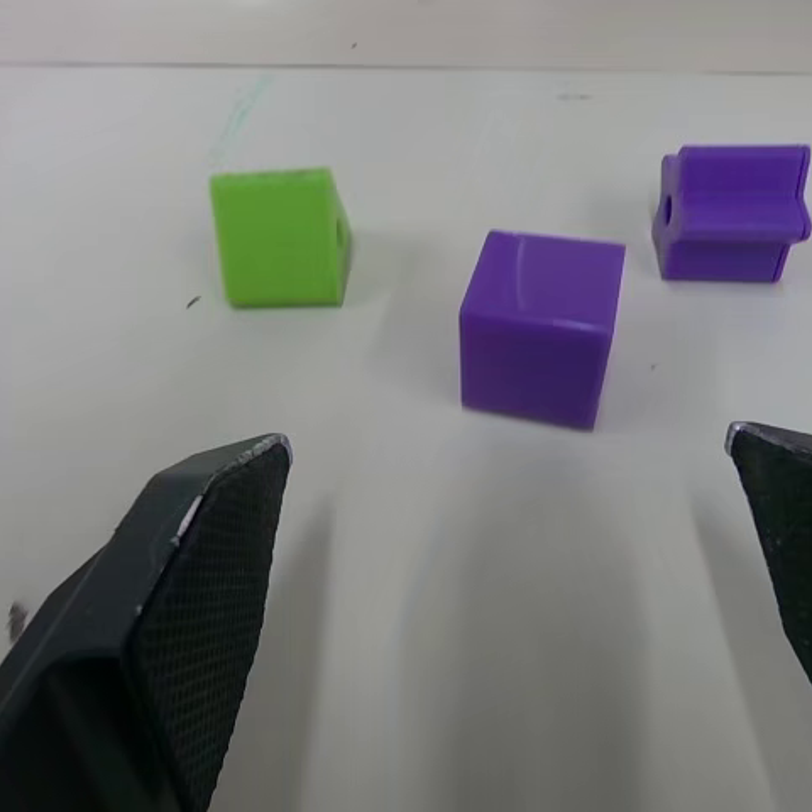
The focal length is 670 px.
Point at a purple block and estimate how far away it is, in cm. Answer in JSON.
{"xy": [540, 303], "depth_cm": 12.4}
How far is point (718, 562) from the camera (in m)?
0.12
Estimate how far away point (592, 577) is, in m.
0.11
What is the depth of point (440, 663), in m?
0.10
